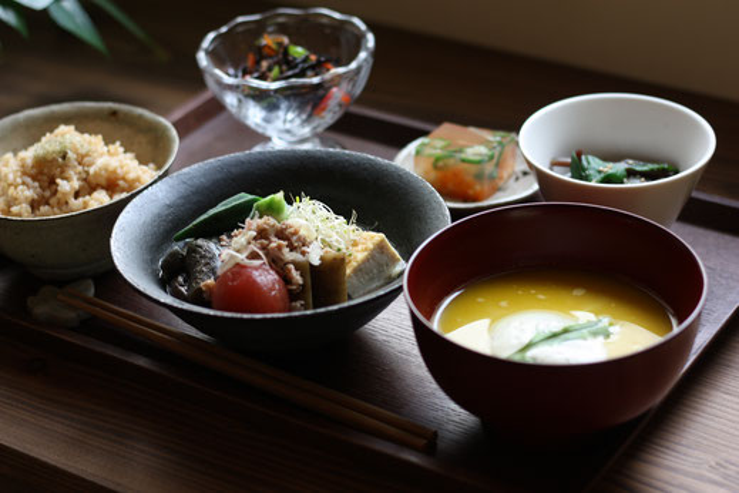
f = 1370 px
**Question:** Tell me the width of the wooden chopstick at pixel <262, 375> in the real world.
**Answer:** 0.9 cm.

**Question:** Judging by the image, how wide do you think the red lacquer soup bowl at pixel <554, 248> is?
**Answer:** 11.9 cm.

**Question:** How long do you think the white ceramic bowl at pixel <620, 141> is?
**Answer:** 9.7 cm.

